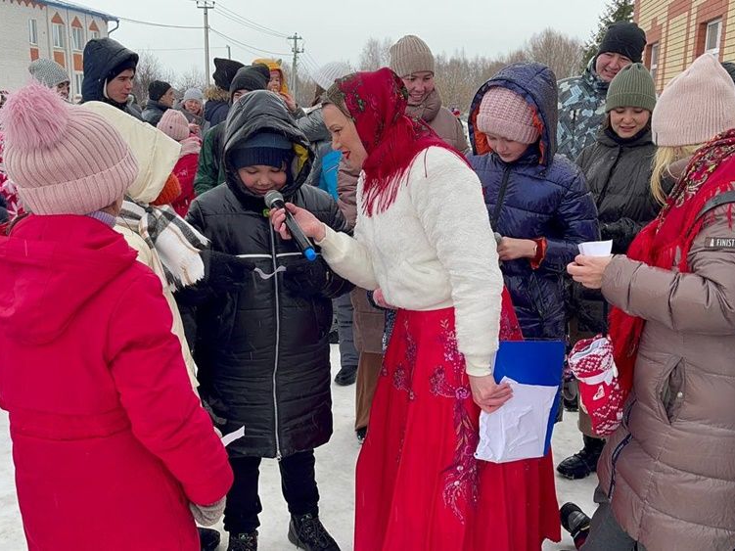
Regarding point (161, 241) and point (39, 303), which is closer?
point (39, 303)

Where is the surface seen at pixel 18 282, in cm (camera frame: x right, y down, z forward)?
(-81, 2, 150)

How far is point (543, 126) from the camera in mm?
2542

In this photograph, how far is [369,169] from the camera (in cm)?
225

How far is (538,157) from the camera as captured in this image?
2681mm

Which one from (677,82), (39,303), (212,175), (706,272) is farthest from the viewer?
(212,175)

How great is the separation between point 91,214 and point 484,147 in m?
2.01

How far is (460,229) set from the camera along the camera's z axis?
201cm

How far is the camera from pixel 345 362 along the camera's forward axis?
16.1 ft

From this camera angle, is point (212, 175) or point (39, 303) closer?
point (39, 303)

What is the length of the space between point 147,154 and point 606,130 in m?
2.50

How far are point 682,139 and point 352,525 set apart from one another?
2.14m

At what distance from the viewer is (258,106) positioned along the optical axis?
238 centimetres

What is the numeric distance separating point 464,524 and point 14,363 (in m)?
1.45

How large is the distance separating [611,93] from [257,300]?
2237 mm

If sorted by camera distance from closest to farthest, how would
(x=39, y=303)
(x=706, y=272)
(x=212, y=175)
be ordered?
(x=39, y=303) < (x=706, y=272) < (x=212, y=175)

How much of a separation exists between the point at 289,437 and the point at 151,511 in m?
0.85

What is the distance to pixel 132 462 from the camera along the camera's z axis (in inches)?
65.8

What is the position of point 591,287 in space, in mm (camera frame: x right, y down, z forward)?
(706, 37, 2087)

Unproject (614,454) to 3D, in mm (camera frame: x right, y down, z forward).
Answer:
(837, 609, 2250)

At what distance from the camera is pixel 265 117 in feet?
7.64

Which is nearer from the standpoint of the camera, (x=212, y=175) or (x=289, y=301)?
(x=289, y=301)

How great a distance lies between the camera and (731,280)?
1.80 m
